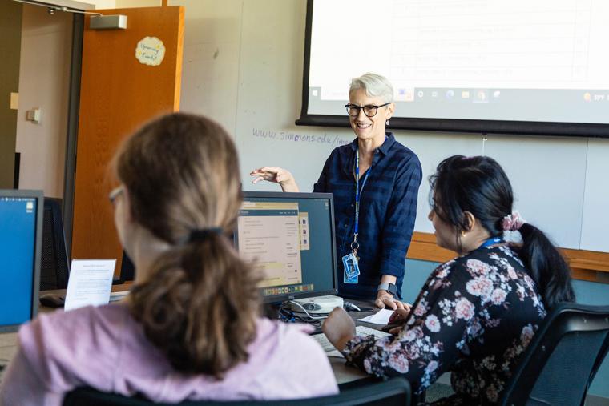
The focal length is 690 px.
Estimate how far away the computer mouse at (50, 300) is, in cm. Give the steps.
Endpoints: (39, 299), (64, 303)
True size ≈ 7.4 cm
Size in pixels = √((64 − 39)² + (303 − 299)²) = 25 px
Distance from the camera = focal length × true size / size in pixels = 690 × 7.4 / 25 = 204.2 cm
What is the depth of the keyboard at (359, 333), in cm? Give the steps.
Endpoints: (321, 346), (388, 333)
True size ≈ 18.8 cm
Size in pixels = √((388 − 321)² + (346 − 333)²) = 68 px
Distance from the camera = focal length × true size / size in pixels = 690 × 18.8 / 68 = 190.8 cm
